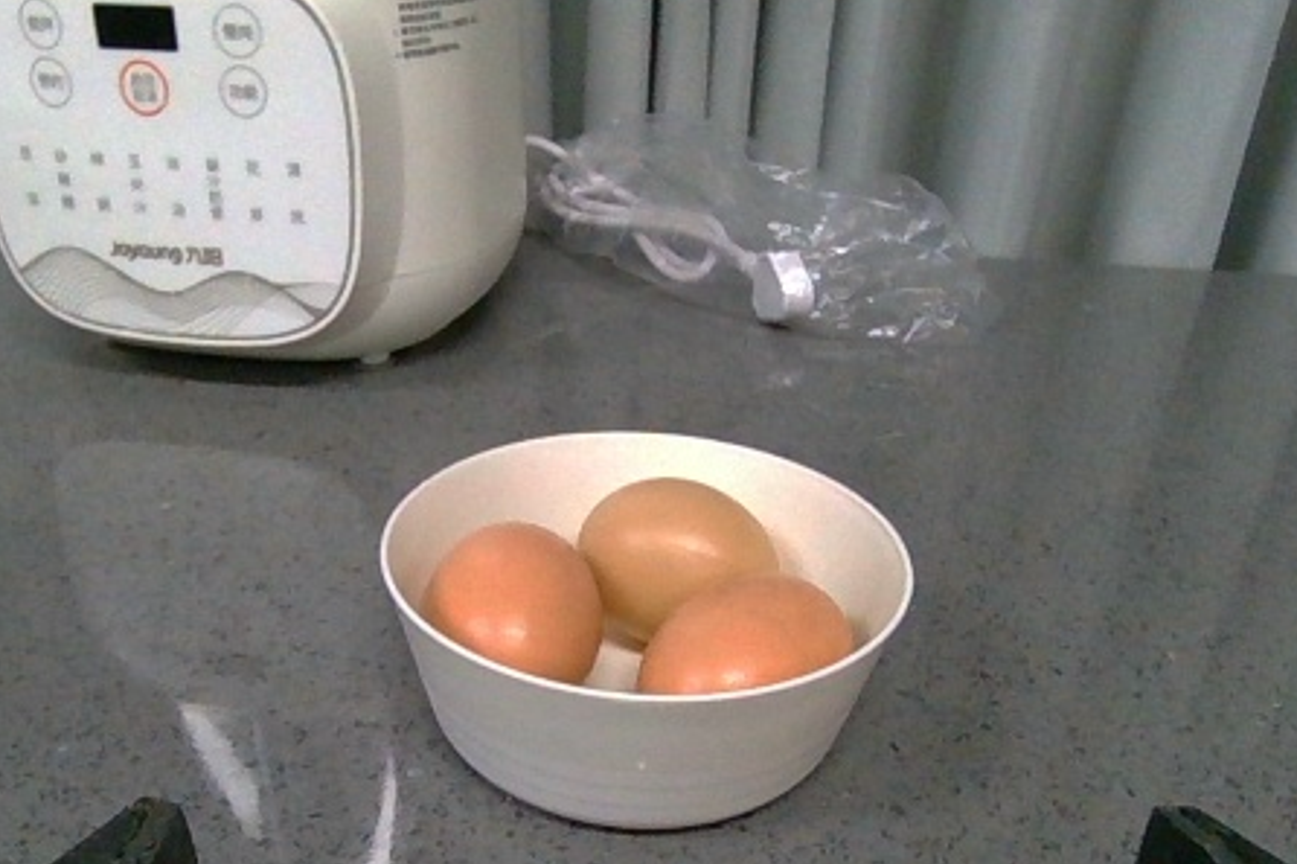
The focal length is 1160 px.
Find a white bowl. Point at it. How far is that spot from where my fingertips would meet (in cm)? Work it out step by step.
Where the fingertips would meet: pixel (640, 836), depth ~ 10.0 cm
White bowl: pixel (600, 752), depth ~ 22.6 cm
Ahead = object depth - fingertip depth = 22.6 - 10.0 = 12.6 cm
Right of the fingertips ~ 0.2 cm
Down from the fingertips ~ 1.2 cm
Total distance = sqrt(ahead**2 + right**2 + down**2) = sqrt(12.6**2 + 0.2**2 + 1.2**2) = 12.7 cm
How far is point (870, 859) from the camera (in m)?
0.243
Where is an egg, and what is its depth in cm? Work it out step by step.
Location: (510, 592)
Edge pixels: (439, 562), (604, 628)
Apparent size = sqrt((604 - 439)**2 + (628 - 562)**2) = 178 px
Physical size ~ 4.1 cm
Distance from the camera = focal length * physical size / apparent size = 1160 * 4.1 / 178 = 26.7 cm
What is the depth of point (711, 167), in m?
0.573
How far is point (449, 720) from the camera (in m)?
0.250
